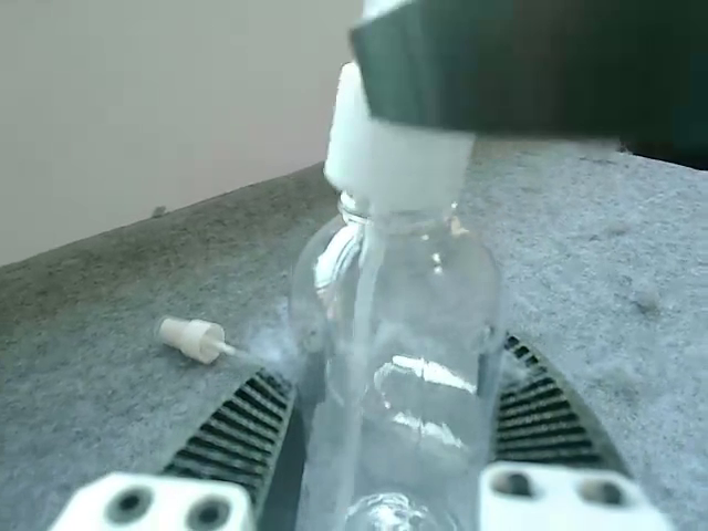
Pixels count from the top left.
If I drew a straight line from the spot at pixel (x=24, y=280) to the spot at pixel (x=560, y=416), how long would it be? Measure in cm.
42 cm

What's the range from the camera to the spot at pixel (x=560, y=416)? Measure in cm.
9 cm

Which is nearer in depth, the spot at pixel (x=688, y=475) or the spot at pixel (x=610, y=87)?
The spot at pixel (x=610, y=87)

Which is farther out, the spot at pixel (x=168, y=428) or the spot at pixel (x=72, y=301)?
The spot at pixel (x=72, y=301)

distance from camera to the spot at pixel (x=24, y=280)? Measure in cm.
39 cm

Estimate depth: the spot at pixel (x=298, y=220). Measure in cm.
47 cm

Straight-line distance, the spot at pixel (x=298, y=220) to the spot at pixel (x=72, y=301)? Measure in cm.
20 cm

